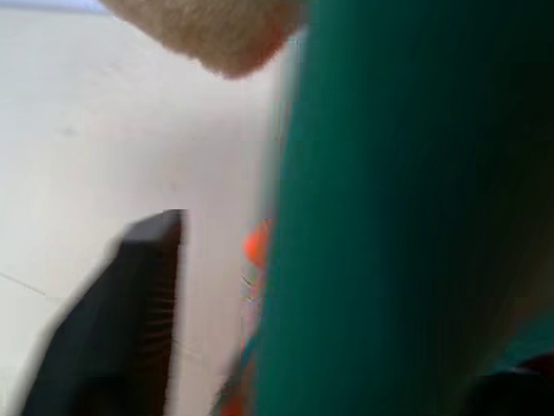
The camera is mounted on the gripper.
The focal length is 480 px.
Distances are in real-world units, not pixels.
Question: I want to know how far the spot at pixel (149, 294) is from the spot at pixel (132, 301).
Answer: Approx. 0.3 cm.

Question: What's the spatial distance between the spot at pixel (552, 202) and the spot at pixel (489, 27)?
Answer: Approx. 2.4 cm.

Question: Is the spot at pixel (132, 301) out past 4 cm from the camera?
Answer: Yes.

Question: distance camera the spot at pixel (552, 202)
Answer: Approx. 6.3 cm.

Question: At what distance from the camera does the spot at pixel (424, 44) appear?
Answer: Approx. 5.4 cm.

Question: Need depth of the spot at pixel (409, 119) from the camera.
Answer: Approx. 5.5 cm.

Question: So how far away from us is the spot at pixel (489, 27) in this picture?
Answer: Approx. 5.3 cm.

